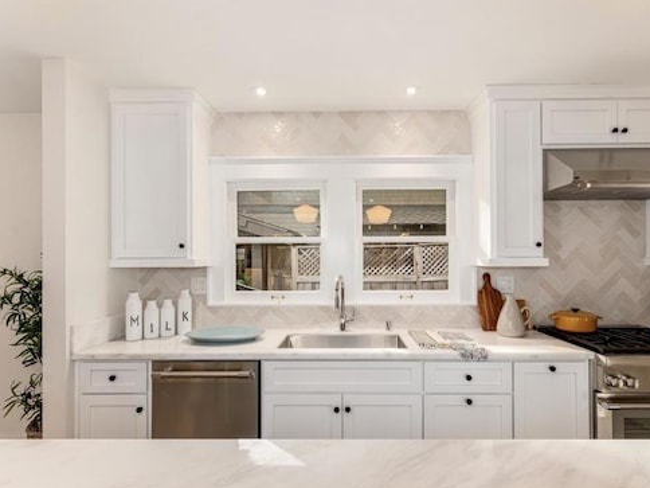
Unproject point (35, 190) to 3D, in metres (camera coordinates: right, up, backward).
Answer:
(-2.12, 0.39, -3.37)

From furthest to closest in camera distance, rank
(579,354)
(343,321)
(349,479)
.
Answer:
1. (343,321)
2. (579,354)
3. (349,479)

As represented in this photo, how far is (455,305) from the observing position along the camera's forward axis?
3067 millimetres

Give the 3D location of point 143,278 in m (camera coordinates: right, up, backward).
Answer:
(-1.27, -0.25, -3.17)

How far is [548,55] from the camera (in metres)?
2.29

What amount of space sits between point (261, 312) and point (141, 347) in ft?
2.75

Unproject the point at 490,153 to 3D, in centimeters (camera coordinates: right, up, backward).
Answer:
(102, 55, -271)

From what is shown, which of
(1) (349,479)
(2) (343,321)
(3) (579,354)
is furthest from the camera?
(2) (343,321)

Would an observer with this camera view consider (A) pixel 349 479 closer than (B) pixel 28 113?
Yes

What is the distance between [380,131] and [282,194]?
83 cm

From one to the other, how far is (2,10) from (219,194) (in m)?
1.51

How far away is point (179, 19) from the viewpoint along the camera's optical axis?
1999 millimetres

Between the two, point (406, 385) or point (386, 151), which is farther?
point (386, 151)

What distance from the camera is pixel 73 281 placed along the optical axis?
2.43 metres

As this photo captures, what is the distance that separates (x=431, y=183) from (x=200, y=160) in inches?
62.9

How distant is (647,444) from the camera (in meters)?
1.02

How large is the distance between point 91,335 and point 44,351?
0.24m

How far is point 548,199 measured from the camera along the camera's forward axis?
284 cm

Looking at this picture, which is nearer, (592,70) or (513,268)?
(592,70)

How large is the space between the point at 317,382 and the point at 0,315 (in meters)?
2.50

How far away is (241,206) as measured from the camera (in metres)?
3.27

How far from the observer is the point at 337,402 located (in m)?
2.35

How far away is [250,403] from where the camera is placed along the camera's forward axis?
237 cm
